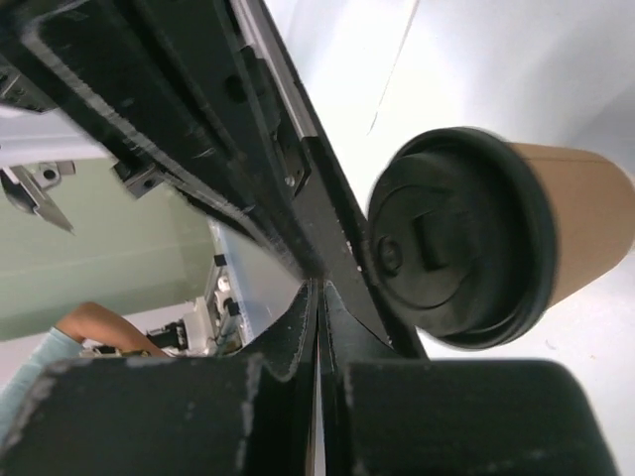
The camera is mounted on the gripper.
The spot at pixel 58,414 sits 1.2 in from the camera.
The actual distance between the spot at pixel 290,32 and the lid near 451,239 is close to 16.0 in.
The camera is separated from the spot at pixel 154,155 by 5.0 in.
Seen from the camera, the spot at pixel 516,223 lies at a depth of 5.1 in.
The depth of the spot at pixel 290,32 is 17.9 in.
The lid near 451,239 lies at roughly 5.6 in from the camera.
